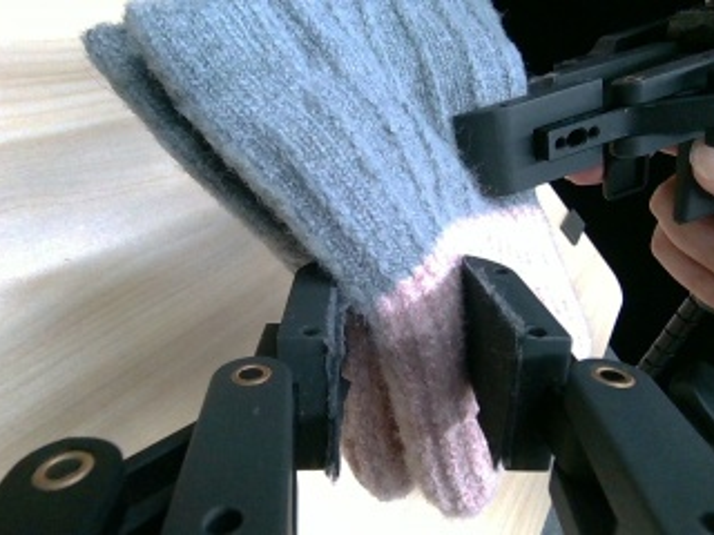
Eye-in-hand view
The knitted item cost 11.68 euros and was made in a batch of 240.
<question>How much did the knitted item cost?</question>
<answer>11.68 euros</answer>
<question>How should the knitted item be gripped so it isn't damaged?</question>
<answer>Hold it gently through all its layers and avoid snagging or stretching the yarn.</answer>
<question>Assess if the point at (43, 275) is at a larger distance from the camera than the point at (259, 139). Format: JSON</question>
<answer>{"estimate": true}</answer>
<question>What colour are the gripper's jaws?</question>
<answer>Black</answer>
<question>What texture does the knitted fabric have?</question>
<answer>Fuzzy, ribbed knit</answer>
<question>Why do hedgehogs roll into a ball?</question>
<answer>They roll up so their spines protect them from predators.</answer>
